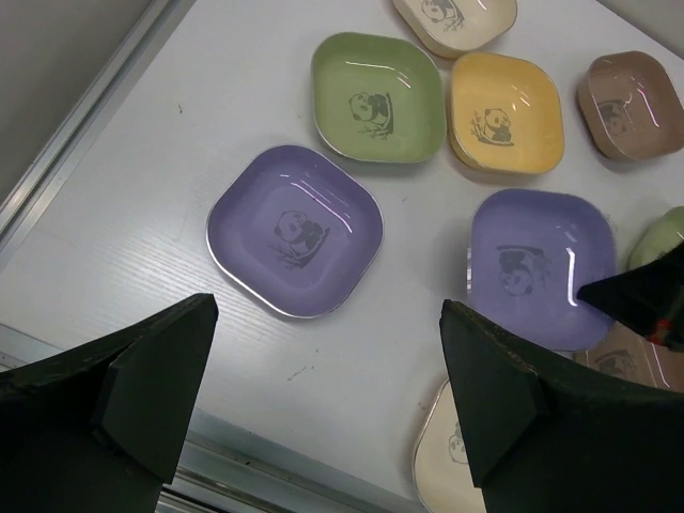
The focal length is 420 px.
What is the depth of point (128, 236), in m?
0.37
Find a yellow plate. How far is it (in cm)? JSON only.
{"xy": [507, 120], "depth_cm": 50.1}
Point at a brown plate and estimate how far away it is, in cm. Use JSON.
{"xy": [631, 106], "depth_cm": 55.8}
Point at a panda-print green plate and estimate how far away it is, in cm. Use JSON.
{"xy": [378, 96], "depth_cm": 46.1}
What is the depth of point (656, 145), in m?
0.55
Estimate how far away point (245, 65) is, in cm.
43.0
